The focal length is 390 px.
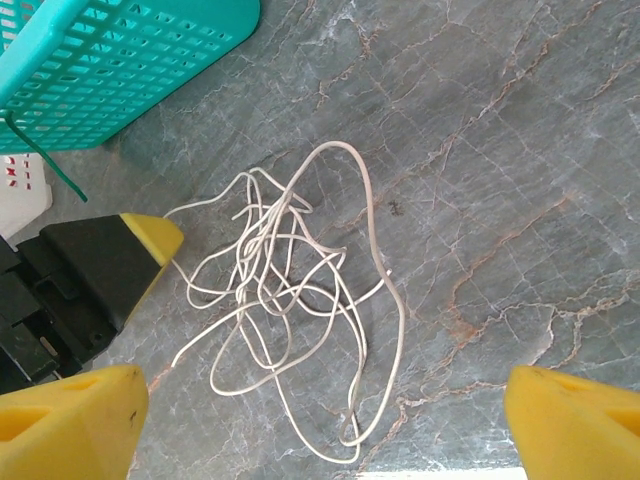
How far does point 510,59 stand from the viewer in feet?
0.516

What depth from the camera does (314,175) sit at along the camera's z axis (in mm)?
207

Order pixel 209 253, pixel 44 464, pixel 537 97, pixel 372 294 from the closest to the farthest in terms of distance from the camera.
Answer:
1. pixel 44 464
2. pixel 537 97
3. pixel 372 294
4. pixel 209 253

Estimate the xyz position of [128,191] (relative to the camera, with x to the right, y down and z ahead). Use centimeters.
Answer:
(-14.9, -3.4, 29.6)

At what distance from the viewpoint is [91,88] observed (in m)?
0.209

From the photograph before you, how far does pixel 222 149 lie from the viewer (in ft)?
0.799

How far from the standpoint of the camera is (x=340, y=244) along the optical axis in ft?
0.651

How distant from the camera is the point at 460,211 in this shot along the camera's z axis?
0.550 ft

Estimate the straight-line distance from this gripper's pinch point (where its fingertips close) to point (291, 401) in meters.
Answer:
0.134

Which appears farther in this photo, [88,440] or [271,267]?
[271,267]

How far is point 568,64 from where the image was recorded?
0.482 feet

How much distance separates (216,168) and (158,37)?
0.264 ft

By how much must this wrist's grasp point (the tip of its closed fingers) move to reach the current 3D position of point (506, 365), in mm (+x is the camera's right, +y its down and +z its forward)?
(74, 17, 64)

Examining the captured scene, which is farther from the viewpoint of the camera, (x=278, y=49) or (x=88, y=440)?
(x=278, y=49)

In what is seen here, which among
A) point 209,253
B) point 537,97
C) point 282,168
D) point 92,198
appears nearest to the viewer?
point 537,97

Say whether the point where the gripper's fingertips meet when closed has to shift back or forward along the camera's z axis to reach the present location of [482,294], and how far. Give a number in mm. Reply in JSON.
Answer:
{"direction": "forward", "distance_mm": 69}

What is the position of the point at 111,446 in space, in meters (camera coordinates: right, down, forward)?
(-0.044, 0.044, 0.080)

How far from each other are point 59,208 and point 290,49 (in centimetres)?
27.2

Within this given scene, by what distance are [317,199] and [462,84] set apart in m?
0.087

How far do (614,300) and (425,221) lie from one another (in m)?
0.075

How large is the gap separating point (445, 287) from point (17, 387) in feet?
0.599

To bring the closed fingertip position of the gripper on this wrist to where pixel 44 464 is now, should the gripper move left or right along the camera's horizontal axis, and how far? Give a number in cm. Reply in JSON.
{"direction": "left", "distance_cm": 4.5}

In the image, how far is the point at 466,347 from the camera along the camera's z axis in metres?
0.166

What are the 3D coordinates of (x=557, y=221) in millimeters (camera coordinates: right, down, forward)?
(89, -6, 149)

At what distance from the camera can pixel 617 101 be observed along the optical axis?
0.139 metres

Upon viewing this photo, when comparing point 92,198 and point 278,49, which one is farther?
point 92,198

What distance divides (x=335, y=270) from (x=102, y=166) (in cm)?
23.1
